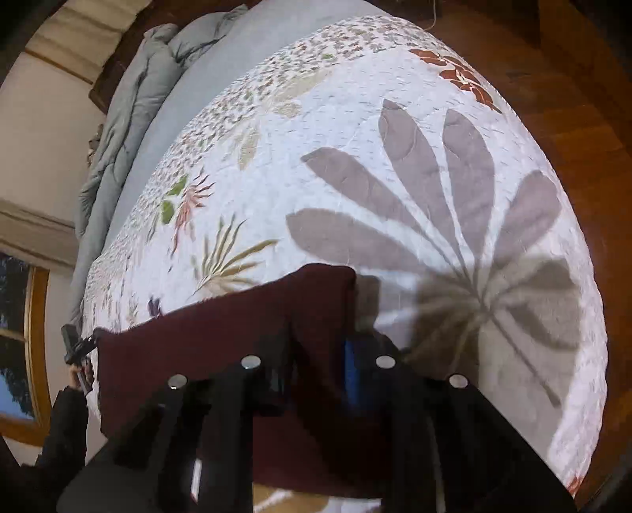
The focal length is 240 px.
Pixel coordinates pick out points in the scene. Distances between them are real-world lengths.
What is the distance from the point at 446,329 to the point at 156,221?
355 mm

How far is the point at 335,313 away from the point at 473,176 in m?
0.087

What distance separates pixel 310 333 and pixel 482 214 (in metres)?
0.091

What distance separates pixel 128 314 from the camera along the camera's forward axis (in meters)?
0.305

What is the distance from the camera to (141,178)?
552mm

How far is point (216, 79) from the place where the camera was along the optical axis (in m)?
0.378

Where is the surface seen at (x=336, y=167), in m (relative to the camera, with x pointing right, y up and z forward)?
(0.010, 0.050, 0.125)

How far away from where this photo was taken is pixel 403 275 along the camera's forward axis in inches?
3.75

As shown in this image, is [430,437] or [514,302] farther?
[514,302]

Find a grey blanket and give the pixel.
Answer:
(130, 118)

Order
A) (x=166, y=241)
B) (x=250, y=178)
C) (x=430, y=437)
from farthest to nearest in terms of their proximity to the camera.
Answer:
(x=166, y=241)
(x=250, y=178)
(x=430, y=437)

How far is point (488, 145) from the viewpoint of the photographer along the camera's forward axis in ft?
0.282

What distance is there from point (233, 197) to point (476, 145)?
6.37 inches

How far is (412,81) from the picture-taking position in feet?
0.371

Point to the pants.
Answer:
(205, 347)

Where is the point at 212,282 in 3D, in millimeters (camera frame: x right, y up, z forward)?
(-76, -17, 162)

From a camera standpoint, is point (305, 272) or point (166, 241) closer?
point (305, 272)

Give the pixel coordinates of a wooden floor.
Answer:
(573, 118)

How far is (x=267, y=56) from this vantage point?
0.254m

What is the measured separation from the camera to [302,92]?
164 mm
